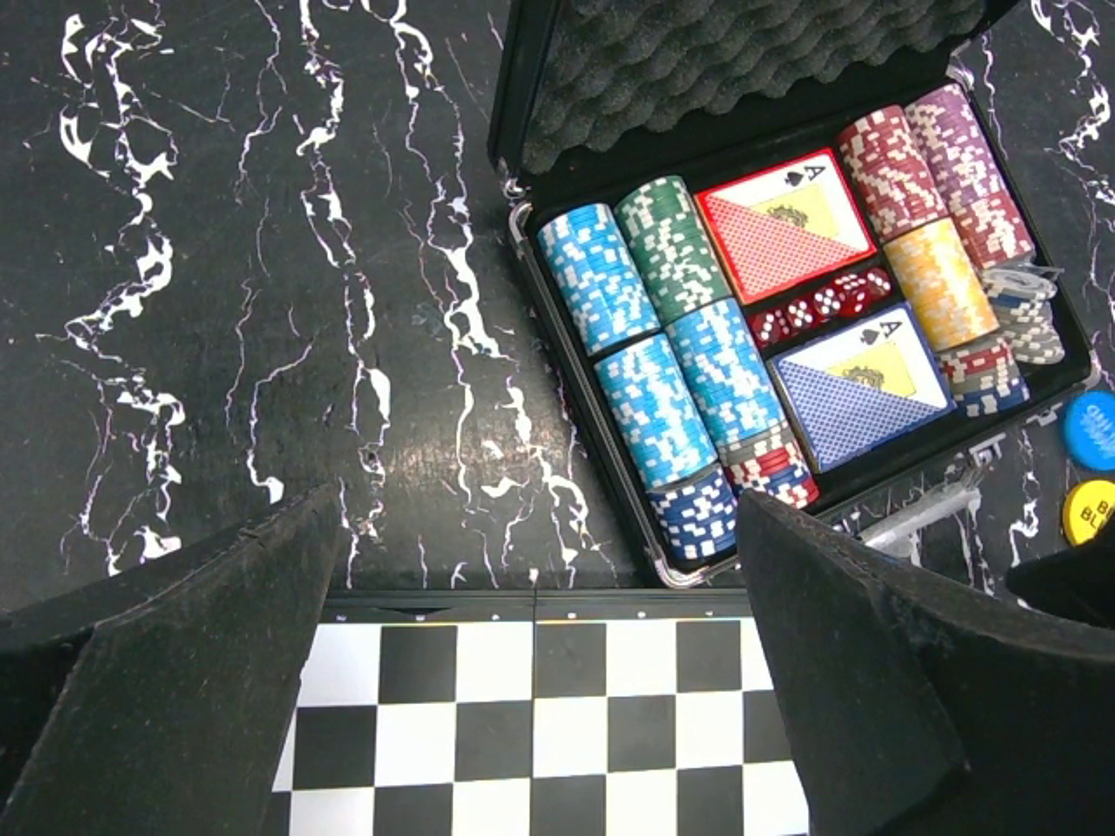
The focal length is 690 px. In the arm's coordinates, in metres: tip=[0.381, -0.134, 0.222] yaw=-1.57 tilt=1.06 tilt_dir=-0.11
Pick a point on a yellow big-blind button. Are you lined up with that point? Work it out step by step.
Yellow big-blind button: pixel (1089, 504)
Spot straight below the gripper: (457, 527)
Offset right in the image ≈ 0.386 m
Offset up in the image ≈ 0.018 m
Image right, in the arm's axes = (cos(yaw), sin(yaw)) = (cos(-1.57), sin(-1.57)) = (0.001, -1.000)
Image up, in the arm's axes = (-sin(yaw), cos(yaw)) = (1.000, 0.001)
Move = offset right × image right + offset up × image up = 0.386 × (0.001, -1.000) + 0.018 × (1.000, 0.001) = (0.018, -0.386) m
Goal = tip + move = (0.381, -0.134) + (0.018, -0.386) = (0.399, -0.520) m
Length of the move = √(0.018² + (-0.386)²) = 0.386 m
Lined up (within 0.02 m)? 0.386 ≥ 0.02, so no
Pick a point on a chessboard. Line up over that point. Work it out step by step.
Chessboard: pixel (547, 718)
Spot straight below the gripper: (457, 527)
Offset right in the image ≈ 0.043 m
Offset up in the image ≈ -0.090 m
Image right, in the arm's axes = (cos(yaw), sin(yaw)) = (cos(-1.57), sin(-1.57)) = (0.001, -1.000)
Image up, in the arm's axes = (-sin(yaw), cos(yaw)) = (1.000, 0.001)
Move = offset right × image right + offset up × image up = 0.043 × (0.001, -1.000) + (-0.090) × (1.000, 0.001) = (-0.090, -0.043) m
Goal = tip + move = (0.381, -0.134) + (-0.090, -0.043) = (0.291, -0.177) m
Length of the move = √((-0.090)² + (-0.043)²) = 0.100 m
Already lined up (within 0.02 m)? 0.100 ≥ 0.02, so no
